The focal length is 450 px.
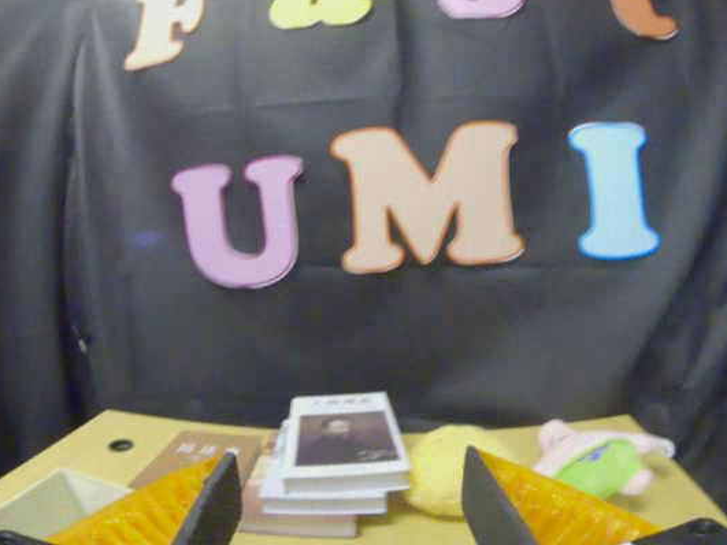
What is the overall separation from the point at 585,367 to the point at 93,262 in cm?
118.4

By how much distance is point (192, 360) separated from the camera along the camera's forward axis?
101.2 centimetres

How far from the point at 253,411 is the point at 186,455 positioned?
1.155 feet

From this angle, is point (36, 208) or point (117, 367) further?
point (117, 367)

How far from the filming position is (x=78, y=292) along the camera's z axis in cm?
100.0

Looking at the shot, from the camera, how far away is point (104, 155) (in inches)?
38.38

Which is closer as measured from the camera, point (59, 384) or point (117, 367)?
point (59, 384)

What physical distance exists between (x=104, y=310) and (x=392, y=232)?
2.468 ft

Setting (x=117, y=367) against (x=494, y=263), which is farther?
(x=117, y=367)

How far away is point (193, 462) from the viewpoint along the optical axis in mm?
624

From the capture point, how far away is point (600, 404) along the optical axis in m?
0.839

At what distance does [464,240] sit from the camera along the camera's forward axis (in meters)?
0.884

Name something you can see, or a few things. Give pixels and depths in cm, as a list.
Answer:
- open pale container (43,511): 33.6 cm

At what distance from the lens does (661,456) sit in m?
0.567

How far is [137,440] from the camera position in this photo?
0.771 meters

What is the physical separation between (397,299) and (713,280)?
2.412 ft

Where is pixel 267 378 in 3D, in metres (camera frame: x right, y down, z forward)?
(-0.220, 0.278, 0.988)

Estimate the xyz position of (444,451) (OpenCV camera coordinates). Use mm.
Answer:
(111, 277, 560)
